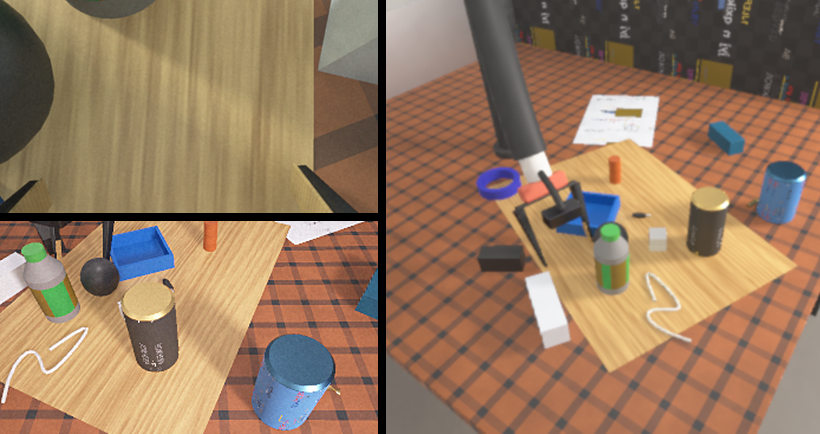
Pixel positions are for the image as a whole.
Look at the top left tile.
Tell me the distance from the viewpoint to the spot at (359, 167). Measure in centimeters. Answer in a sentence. The camera is separated from the spot at (359, 167) by 10.6 cm.
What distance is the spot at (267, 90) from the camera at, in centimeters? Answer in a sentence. The camera sees the spot at (267, 90) at a depth of 11.1 cm.
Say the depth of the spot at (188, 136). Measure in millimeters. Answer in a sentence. The z-distance from the camera to the spot at (188, 136) is 109 mm.
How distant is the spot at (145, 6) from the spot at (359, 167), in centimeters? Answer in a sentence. Taking depth into account, the spot at (359, 167) and the spot at (145, 6) are 12.1 cm apart.
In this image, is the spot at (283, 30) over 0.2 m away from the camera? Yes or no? No.
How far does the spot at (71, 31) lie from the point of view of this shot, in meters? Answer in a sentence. The spot at (71, 31) has a depth from the camera of 0.117 m.
